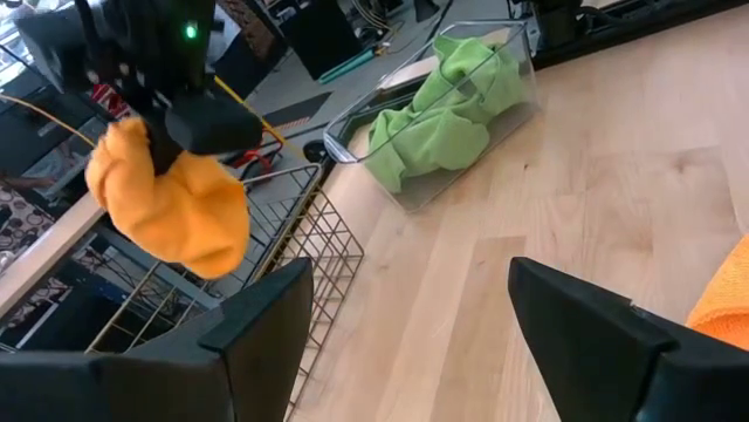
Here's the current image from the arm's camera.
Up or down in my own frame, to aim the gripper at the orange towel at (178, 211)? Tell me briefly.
Shift down.
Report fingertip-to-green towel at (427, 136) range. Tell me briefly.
13.0 inches, roughly.
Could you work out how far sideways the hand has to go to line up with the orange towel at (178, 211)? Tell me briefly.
My estimate is 7.7 inches left.
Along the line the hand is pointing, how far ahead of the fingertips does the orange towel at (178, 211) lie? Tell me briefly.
9.1 inches.
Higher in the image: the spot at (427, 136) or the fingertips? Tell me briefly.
In the image, the spot at (427, 136) appears higher than the fingertips.
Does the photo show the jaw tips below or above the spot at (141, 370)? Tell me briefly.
In the photo, the jaw tips are above the spot at (141, 370).
